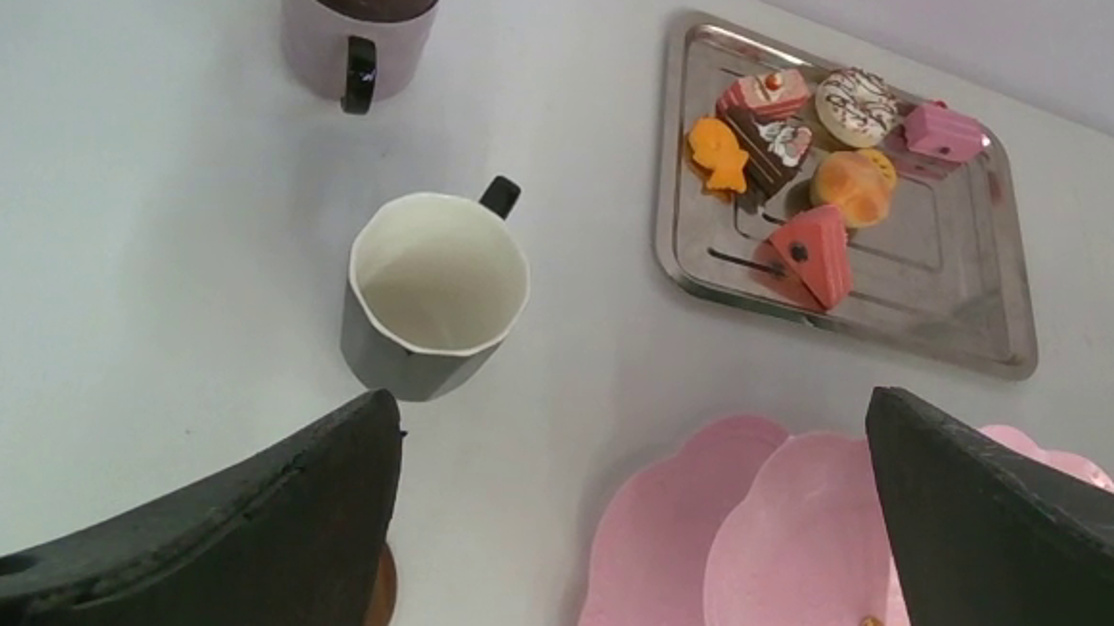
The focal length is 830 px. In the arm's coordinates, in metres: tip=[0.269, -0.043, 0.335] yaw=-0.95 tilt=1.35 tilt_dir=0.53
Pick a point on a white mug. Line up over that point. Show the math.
White mug: at (439, 284)
Going straight down, the gripper lands at: (383, 600)
Error right in the image ≈ 0.002 m
Error up in the image ≈ 0.159 m
Image right, in the arm's axes = (cos(yaw), sin(yaw)) = (cos(-0.95), sin(-0.95)) = (0.582, -0.813)
Image up, in the arm's axes = (-sin(yaw), cos(yaw)) = (0.813, 0.582)
Move = error right × image right + error up × image up = 0.002 × (0.582, -0.813) + 0.159 × (0.813, 0.582) = (0.130, 0.091) m
Target = tip + move = (0.269, -0.043) + (0.130, 0.091) = (0.399, 0.048) m
Length of the move = √(0.130² + 0.091²) = 0.159 m
Already lined up (within 0.02 m)? 0.159 ≥ 0.02, so no
